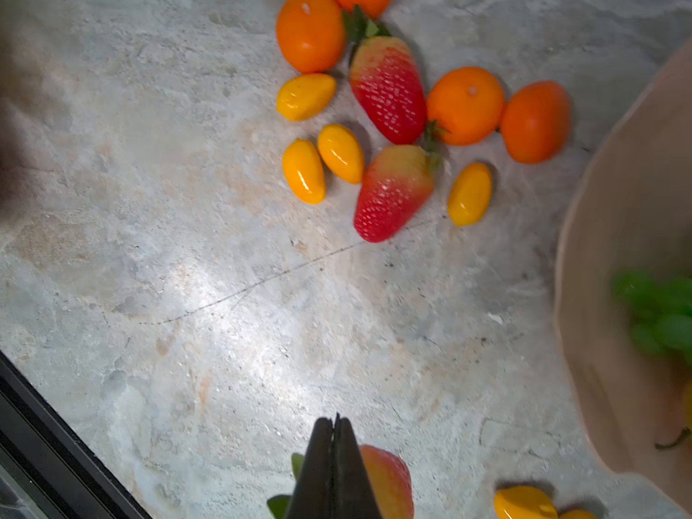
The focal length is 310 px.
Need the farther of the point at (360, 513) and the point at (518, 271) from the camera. point at (518, 271)
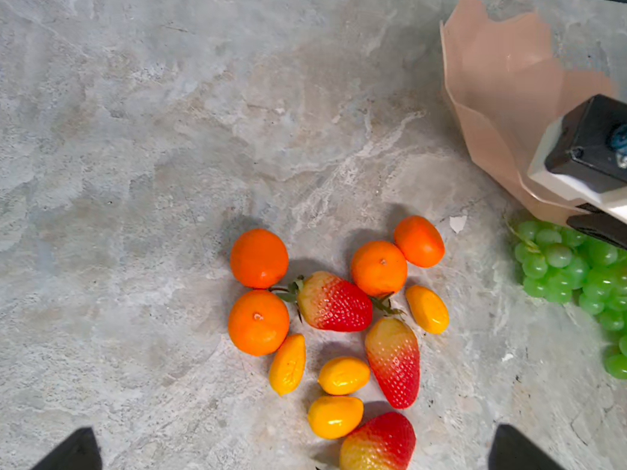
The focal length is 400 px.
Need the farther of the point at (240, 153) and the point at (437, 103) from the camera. point at (437, 103)
